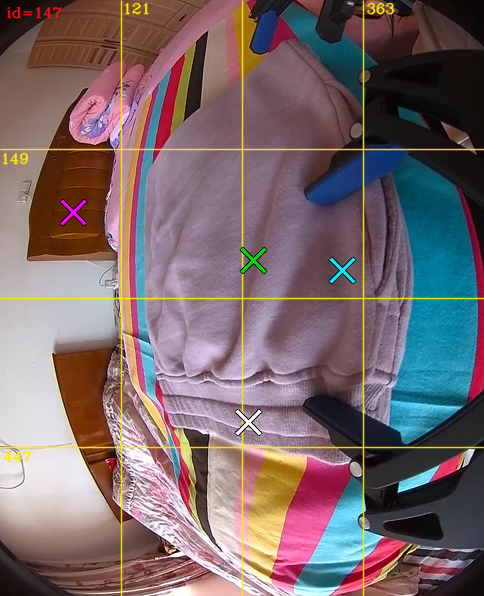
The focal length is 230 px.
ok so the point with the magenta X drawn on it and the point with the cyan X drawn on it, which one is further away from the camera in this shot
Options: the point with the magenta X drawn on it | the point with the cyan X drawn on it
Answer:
the point with the magenta X drawn on it
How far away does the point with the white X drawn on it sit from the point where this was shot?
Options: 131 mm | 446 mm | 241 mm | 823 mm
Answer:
131 mm
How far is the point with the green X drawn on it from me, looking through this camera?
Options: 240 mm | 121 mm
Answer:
121 mm
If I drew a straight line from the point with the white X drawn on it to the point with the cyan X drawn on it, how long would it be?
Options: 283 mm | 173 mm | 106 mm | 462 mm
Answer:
106 mm
